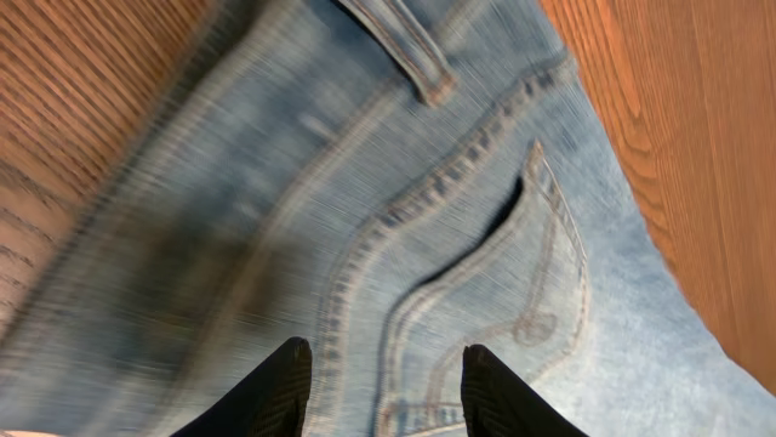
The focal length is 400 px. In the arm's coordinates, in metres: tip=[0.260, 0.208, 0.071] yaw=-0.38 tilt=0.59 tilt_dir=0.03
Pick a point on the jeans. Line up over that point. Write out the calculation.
Jeans: pixel (370, 204)
Spot straight below the gripper: (284, 263)
Offset right in the image ≈ 0.040 m
Offset up in the image ≈ 0.021 m
Image right, in the arm's axes = (cos(yaw), sin(yaw)) = (cos(-0.38), sin(-0.38)) = (0.929, -0.371)
Image up, in the arm's axes = (-sin(yaw), cos(yaw)) = (0.371, 0.929)
Move = offset right * image right + offset up * image up = 0.040 * (0.929, -0.371) + 0.021 * (0.371, 0.929) = (0.045, 0.005) m
Goal = tip + move = (0.260, 0.208) + (0.045, 0.005) = (0.305, 0.213) m
Distance to move = sqrt(0.045^2 + 0.005^2) = 0.045 m
Lined up before the move (within 0.02 m)? 0.045 >= 0.02, so no
